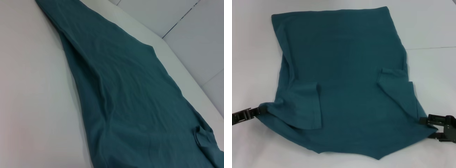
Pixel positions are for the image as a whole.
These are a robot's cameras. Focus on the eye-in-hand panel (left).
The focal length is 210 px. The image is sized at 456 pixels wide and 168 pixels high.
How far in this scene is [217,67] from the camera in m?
1.003

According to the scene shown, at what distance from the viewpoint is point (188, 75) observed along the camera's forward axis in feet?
3.374

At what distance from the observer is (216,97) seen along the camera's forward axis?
0.971 m

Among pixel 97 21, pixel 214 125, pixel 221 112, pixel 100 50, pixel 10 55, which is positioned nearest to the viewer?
pixel 10 55

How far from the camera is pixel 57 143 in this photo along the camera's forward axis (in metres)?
0.241

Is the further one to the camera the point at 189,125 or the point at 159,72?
the point at 159,72

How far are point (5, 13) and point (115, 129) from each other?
10.23 inches

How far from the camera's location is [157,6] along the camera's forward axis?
3.586 feet

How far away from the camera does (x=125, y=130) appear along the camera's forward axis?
0.330 metres

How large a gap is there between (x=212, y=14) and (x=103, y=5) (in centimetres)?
59.7

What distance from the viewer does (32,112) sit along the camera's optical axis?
0.811 feet

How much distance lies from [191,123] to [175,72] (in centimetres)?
37.1

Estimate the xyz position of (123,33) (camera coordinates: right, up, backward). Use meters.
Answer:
(0.048, 0.176, -0.726)

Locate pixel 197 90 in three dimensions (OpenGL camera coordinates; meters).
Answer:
(0.383, -0.020, -0.941)

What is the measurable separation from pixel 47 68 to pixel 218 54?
92.8 cm

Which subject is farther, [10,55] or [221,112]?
[221,112]

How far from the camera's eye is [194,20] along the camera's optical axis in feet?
3.781

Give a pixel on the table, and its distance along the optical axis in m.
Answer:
(31,87), 0.275 m
